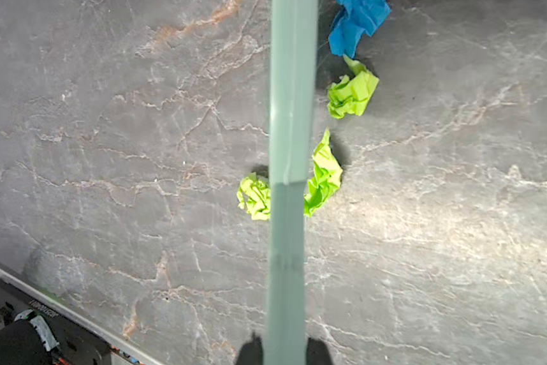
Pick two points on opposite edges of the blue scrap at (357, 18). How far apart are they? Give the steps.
Physical size ≈ 2.2 cm
Edges: (336, 16), (382, 21)
Size in pixels = √((382 - 336)² + (21 - 16)²) = 46 px
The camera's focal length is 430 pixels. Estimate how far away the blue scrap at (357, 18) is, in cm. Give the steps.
Depth = focal length · physical size / size in pixels = 430 · 2.2 / 46 = 20.6 cm
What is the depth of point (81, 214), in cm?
37.0
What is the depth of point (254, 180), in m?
0.257
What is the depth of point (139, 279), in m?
0.344
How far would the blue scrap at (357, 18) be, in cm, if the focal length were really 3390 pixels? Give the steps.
Depth = focal length · physical size / size in pixels = 3390 · 2.2 / 46 = 162.1 cm
